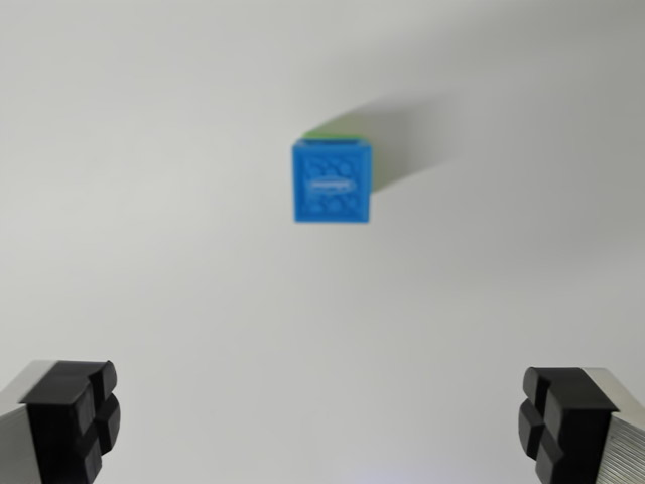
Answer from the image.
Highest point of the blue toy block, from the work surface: 0.102 meters.
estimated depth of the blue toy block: 0.348 meters.
